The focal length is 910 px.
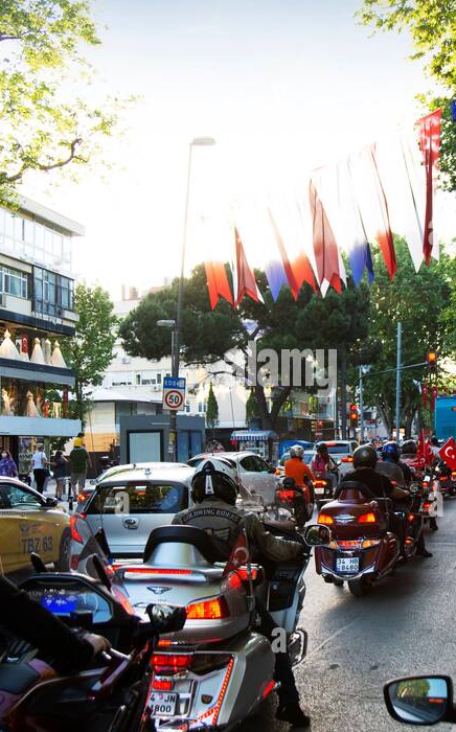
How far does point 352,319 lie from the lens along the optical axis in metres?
49.5

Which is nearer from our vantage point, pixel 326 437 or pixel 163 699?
pixel 163 699

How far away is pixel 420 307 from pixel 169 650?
62.1 m

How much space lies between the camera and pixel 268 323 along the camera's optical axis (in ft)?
166

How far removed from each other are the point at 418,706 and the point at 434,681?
109mm

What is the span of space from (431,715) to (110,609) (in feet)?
6.48

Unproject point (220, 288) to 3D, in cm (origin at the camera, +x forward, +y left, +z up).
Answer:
(1652, 13, 139)

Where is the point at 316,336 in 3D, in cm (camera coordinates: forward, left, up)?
(4929, -481, 158)

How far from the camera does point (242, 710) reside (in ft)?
17.1

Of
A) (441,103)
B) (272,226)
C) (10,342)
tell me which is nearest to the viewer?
(272,226)

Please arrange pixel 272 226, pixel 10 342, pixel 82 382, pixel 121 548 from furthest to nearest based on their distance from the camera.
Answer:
pixel 82 382 → pixel 10 342 → pixel 272 226 → pixel 121 548

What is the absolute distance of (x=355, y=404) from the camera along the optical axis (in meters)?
64.7

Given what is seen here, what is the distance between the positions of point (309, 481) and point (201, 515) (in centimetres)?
1109

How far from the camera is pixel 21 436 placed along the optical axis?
47.2 m

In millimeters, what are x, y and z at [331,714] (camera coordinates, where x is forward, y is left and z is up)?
(6254, -725, -2460)

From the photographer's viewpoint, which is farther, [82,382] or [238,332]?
[82,382]

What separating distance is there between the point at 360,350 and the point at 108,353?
19047mm

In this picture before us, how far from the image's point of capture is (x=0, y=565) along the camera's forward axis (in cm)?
1069

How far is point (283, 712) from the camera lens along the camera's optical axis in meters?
6.06

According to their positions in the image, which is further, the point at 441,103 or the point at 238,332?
the point at 238,332

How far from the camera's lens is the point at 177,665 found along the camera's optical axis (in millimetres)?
5157

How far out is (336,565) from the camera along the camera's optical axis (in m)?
11.3

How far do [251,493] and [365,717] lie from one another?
16.2 feet
